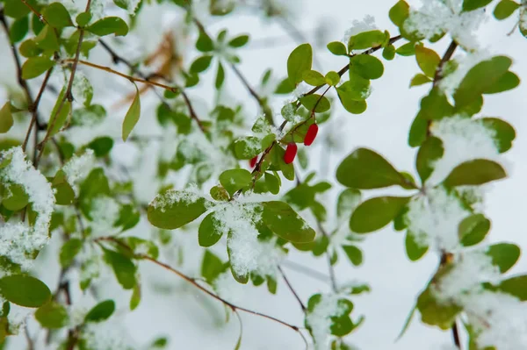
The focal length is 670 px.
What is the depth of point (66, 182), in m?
0.279
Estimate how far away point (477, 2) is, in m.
0.254
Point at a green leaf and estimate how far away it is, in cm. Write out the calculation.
Position in the image: (367, 171)
Edge pixels: (338, 167), (405, 178)
Size in the image = √((405 - 338)² + (178 - 167)²) = 68 px
True size ≈ 2.6 cm
Depth = focal length · true size / size in the image = 670 · 2.6 / 68 = 25.6 cm
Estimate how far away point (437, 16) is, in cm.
26.0
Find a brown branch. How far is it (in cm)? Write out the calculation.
Position in the image: (196, 284)
Edge pixels: (96, 239), (305, 339)
Size in the image = √((305 - 96)² + (339 - 239)²) = 232 px
True size ≈ 11.2 cm
Depth = focal length · true size / size in the image = 670 · 11.2 / 232 = 32.3 cm
